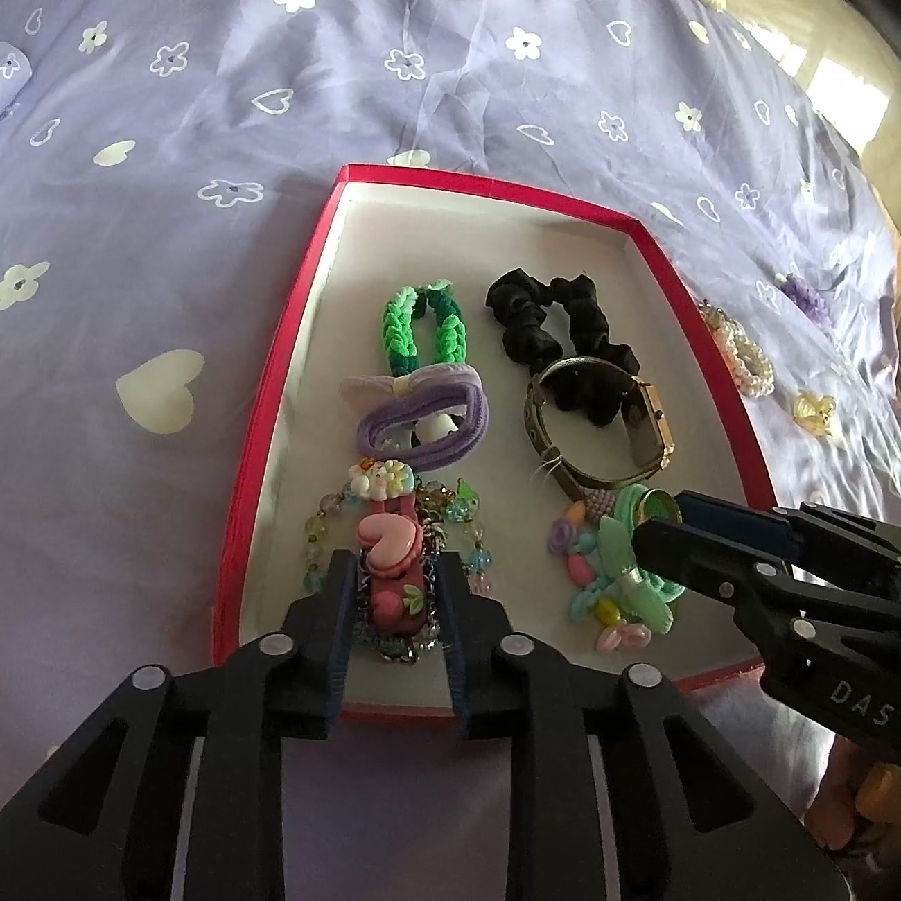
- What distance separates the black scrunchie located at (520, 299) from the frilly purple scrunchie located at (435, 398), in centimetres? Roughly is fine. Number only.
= 9
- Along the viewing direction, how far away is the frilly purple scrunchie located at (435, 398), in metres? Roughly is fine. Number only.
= 0.14
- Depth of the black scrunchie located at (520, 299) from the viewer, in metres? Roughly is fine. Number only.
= 0.19
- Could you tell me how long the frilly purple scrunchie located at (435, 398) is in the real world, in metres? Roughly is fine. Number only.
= 0.05
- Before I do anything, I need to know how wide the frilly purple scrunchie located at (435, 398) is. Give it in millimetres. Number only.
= 26
